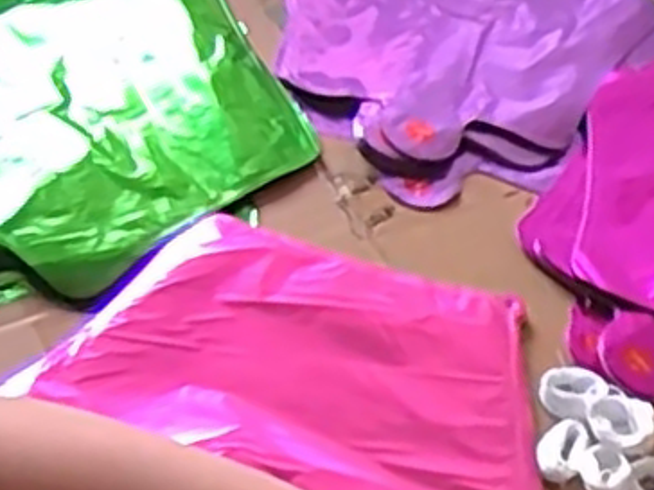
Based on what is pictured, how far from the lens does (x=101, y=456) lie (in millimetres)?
358

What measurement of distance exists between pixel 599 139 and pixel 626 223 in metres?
0.07

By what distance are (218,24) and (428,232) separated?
0.20 metres

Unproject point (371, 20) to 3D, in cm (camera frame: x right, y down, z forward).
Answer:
(2.7, -13.8, 68.7)

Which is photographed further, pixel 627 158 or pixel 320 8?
pixel 320 8

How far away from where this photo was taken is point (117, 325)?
515 millimetres

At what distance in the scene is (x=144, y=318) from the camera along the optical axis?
0.52 meters

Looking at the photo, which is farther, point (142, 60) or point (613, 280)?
point (142, 60)

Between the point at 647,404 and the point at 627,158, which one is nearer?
the point at 647,404

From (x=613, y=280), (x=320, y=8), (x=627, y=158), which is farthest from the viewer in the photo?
(x=320, y=8)

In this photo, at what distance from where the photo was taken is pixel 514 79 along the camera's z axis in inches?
25.74

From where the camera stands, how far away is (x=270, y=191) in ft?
1.93

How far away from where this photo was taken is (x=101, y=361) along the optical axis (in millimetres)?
500

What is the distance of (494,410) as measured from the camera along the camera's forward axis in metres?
0.50

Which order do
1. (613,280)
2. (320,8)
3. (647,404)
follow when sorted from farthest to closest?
(320,8) → (613,280) → (647,404)

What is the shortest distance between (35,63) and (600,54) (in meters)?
0.34

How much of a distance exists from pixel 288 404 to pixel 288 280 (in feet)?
0.24

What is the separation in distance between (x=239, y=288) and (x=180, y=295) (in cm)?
2.9

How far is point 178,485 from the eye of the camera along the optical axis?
0.36 m

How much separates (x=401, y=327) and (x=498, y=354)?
0.155 ft

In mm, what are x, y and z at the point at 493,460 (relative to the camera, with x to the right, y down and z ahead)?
(73, 95, 485)

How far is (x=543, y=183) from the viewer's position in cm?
61.4

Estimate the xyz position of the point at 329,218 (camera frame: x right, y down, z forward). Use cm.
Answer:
(0.1, -1.4, 58.0)
